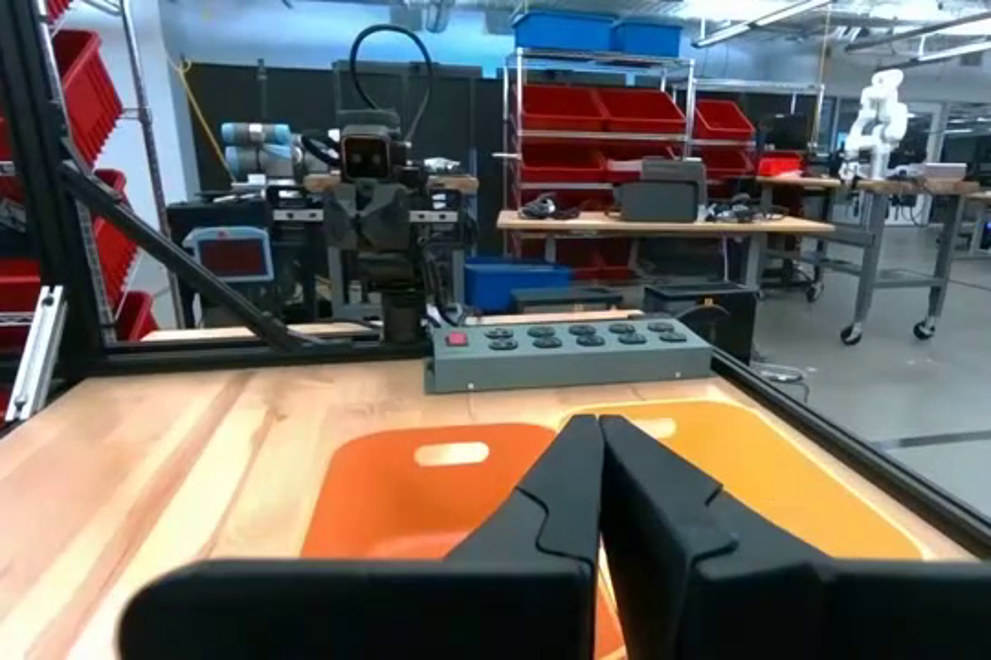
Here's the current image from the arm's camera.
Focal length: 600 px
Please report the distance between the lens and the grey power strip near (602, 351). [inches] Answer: About 25.8 inches from the camera.
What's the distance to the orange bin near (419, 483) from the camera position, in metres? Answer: Somewhere near 0.378 metres.
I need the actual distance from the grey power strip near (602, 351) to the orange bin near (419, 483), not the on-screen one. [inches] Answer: roughly 12.7 inches
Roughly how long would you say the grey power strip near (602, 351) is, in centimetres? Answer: Roughly 31.3 centimetres at its longest.
